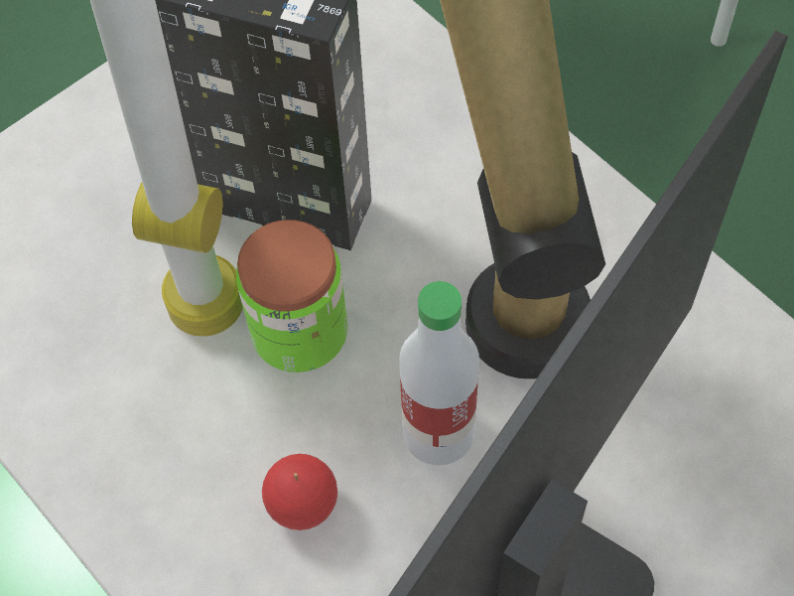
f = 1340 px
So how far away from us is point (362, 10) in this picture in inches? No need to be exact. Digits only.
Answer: 53
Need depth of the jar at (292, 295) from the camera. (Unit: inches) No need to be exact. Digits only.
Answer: 41
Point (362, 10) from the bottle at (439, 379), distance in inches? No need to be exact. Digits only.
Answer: 20
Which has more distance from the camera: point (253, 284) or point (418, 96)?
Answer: point (418, 96)
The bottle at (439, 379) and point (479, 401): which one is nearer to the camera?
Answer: bottle at (439, 379)
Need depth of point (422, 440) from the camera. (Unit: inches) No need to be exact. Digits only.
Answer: 42
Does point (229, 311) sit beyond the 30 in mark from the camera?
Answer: yes
